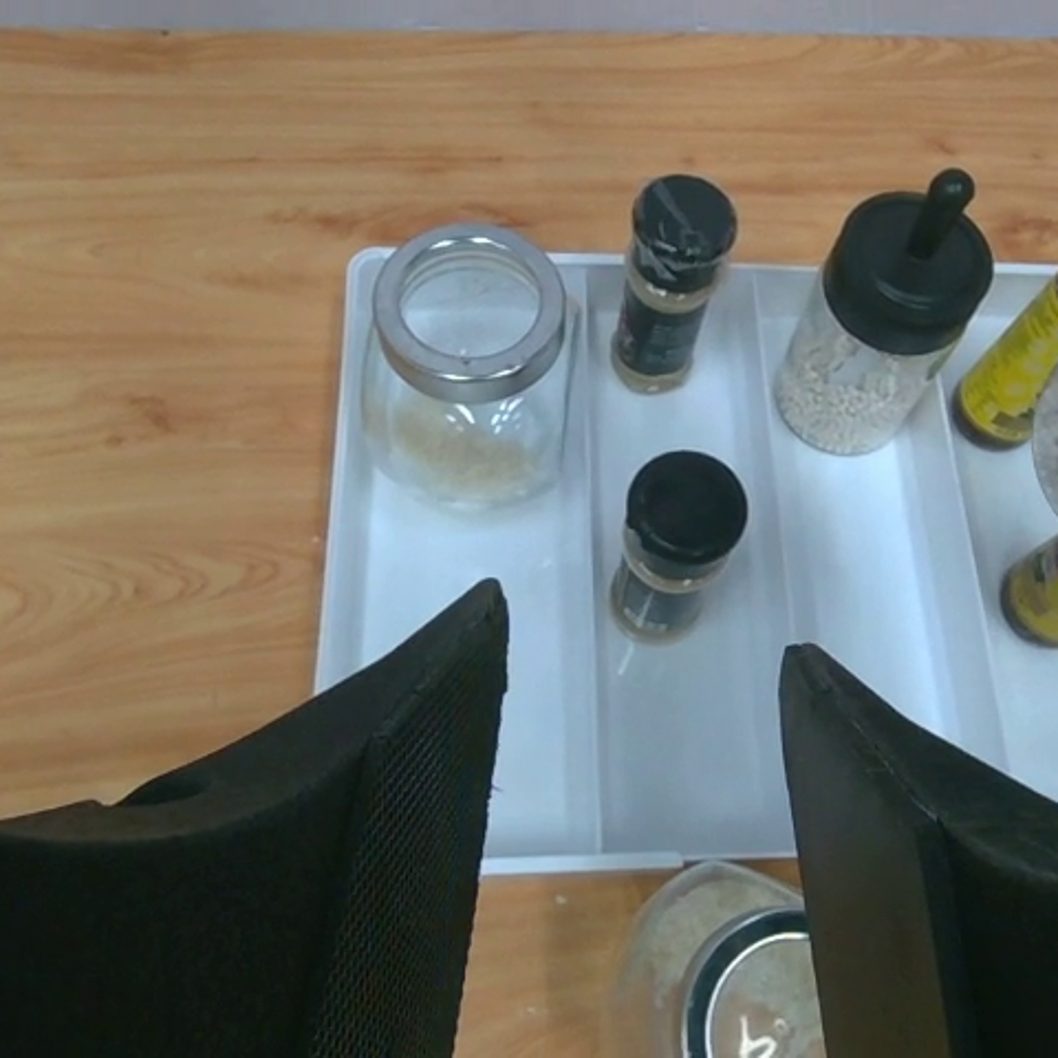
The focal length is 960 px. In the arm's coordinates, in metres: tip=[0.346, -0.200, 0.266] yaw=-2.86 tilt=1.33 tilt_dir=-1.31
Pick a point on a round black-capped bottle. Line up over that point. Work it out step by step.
Round black-capped bottle: at (684, 214)
Where the gripper would land: (581, 848)
Offset right in the image ≈ 0.024 m
Offset up in the image ≈ 0.221 m
Image right, in the arm's axes = (cos(yaw), sin(yaw)) = (cos(-2.86), sin(-2.86)) = (-0.961, -0.278)
Image up, in the arm's axes = (-sin(yaw), cos(yaw)) = (0.278, -0.961)
Move = offset right × image right + offset up × image up = 0.024 × (-0.961, -0.278) + 0.221 × (0.278, -0.961) = (0.038, -0.219) m
Target = tip + move = (0.346, -0.200) + (0.038, -0.219) = (0.384, -0.419) m
Length of the move = √(0.038² + (-0.219)²) = 0.222 m
Lined up before the move (within 0.02 m)? 0.222 ≥ 0.02, so no
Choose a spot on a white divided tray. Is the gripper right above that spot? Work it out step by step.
White divided tray: at (638, 781)
Where the gripper would land: (581, 848)
Offset right in the image ≈ 0.024 m
Offset up in the image ≈ 0.032 m
Image right, in the arm's axes = (cos(yaw), sin(yaw)) = (cos(-2.86), sin(-2.86)) = (-0.961, -0.278)
Image up, in the arm's axes = (-sin(yaw), cos(yaw)) = (0.278, -0.961)
Move = offset right × image right + offset up × image up = 0.024 × (-0.961, -0.278) + 0.032 × (0.278, -0.961) = (-0.014, -0.037) m
Target = tip + move = (0.346, -0.200) + (-0.014, -0.037) = (0.332, -0.237) m
Length of the move = √((-0.014)² + (-0.037)²) = 0.040 m
Lined up (within 0.02 m)? 0.040 ≥ 0.02, so no
